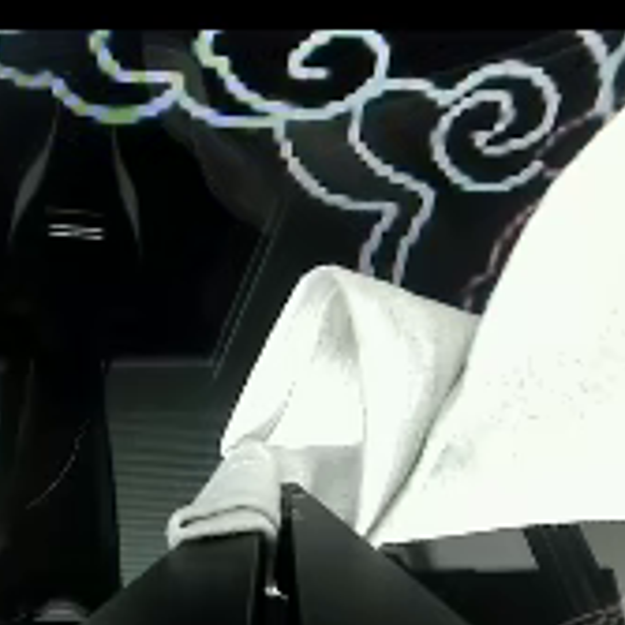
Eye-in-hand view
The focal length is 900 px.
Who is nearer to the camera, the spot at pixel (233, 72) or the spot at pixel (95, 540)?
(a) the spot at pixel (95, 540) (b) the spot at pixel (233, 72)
b
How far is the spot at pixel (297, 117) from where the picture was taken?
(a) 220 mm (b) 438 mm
a
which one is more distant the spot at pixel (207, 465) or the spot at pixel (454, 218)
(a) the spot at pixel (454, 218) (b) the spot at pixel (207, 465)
b
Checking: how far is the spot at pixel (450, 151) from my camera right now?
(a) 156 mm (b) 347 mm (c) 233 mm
c
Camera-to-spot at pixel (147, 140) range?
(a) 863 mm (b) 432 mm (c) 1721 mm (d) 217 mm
d
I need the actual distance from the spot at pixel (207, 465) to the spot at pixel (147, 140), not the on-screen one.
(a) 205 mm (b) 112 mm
b
